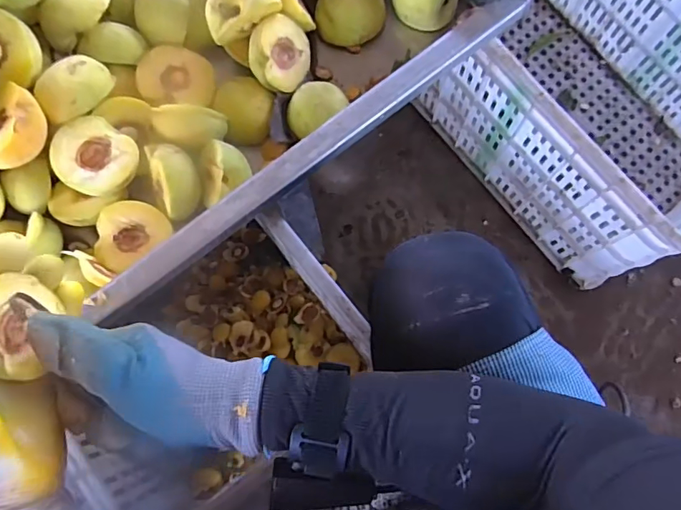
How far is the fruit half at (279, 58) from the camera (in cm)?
41.6
